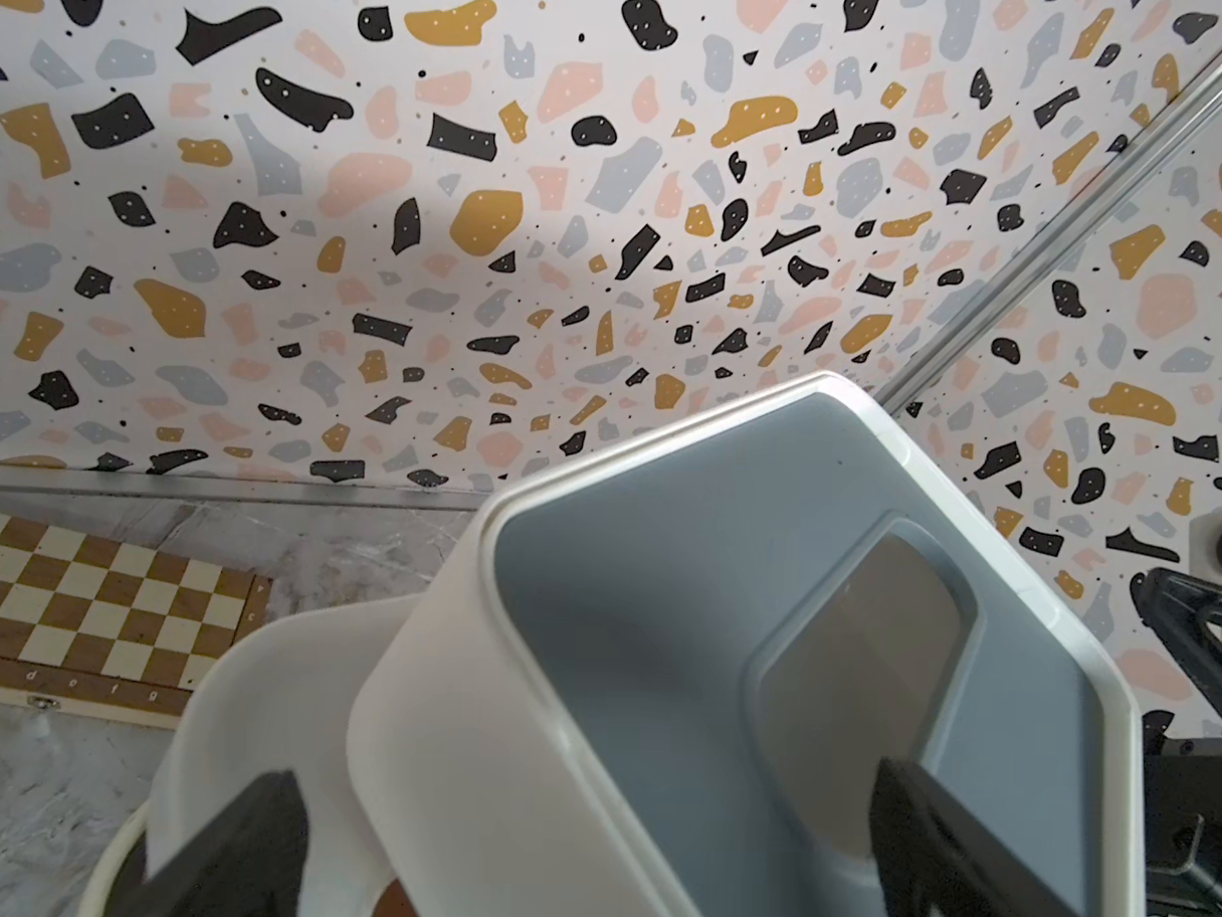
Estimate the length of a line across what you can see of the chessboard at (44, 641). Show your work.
Real span ≈ 12.7 cm
Endpoints: (32, 706), (67, 529)
Apparent span = √((67 - 32)² + (706 - 529)²) = 180 px
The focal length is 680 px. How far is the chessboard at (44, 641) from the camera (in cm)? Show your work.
Depth = focal length × real span / apparent span = 680 × 12.7 / 180 = 48.0 cm
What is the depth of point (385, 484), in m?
0.767
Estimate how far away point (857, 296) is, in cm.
77.2
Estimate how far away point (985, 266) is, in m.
0.798
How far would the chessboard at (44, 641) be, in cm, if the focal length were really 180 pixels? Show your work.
Depth = focal length × real span / apparent span = 180 × 12.7 / 180 = 12.7 cm
